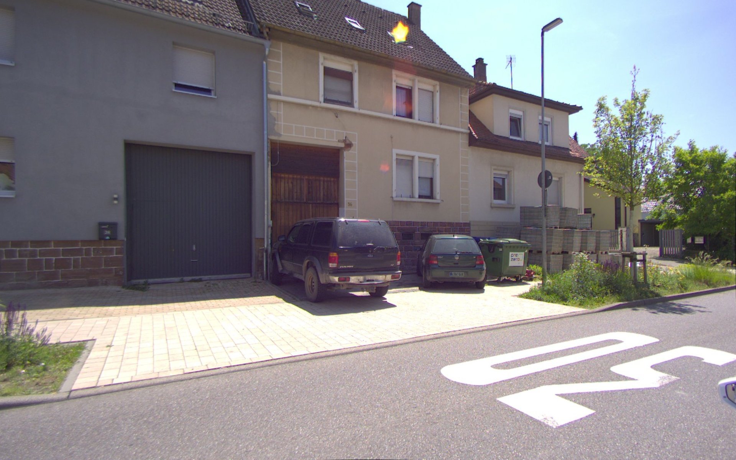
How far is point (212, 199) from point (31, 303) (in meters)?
4.93

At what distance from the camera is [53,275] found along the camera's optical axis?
8845 mm

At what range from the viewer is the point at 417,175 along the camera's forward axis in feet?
48.3

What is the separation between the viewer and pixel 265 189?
36.9 feet

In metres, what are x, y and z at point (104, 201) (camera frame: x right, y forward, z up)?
(-6.54, 9.26, 0.75)

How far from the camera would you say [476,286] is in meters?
10.1

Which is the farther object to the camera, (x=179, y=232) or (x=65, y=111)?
(x=179, y=232)

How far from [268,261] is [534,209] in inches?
396

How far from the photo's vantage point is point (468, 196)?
51.1 ft

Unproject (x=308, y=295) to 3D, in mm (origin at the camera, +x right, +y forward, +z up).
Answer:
(-1324, 7971, -1276)

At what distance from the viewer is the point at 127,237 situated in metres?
9.95

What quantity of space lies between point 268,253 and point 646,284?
10306 millimetres

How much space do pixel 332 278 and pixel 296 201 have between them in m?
5.54

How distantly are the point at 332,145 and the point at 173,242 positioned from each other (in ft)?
18.8

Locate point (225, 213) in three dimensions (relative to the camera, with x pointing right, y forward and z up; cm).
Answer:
(-432, 1118, 54)

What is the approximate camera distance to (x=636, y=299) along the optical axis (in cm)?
854

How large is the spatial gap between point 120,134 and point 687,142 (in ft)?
97.6

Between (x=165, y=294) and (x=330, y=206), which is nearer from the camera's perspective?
(x=165, y=294)

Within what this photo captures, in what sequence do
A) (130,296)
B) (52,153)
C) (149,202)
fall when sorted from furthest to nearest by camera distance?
(149,202) → (52,153) → (130,296)

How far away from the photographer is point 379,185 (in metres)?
13.4

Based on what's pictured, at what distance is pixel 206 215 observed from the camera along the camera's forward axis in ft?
35.9

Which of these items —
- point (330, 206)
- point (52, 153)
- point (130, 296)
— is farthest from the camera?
point (330, 206)

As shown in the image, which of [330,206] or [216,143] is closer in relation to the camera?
[216,143]
